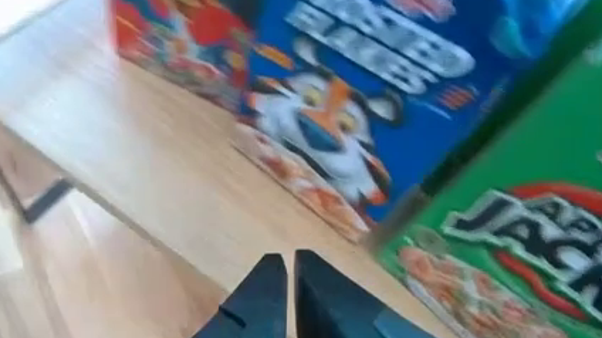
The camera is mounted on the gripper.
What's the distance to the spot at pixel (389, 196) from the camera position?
16.7 centimeters
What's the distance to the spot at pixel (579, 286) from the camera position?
13.7 centimeters
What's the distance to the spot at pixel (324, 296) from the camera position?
7.9 centimeters
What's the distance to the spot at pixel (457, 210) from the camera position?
15.0 centimeters
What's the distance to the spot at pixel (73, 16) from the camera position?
23.0 centimeters
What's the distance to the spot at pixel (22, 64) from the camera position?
20.7 centimeters
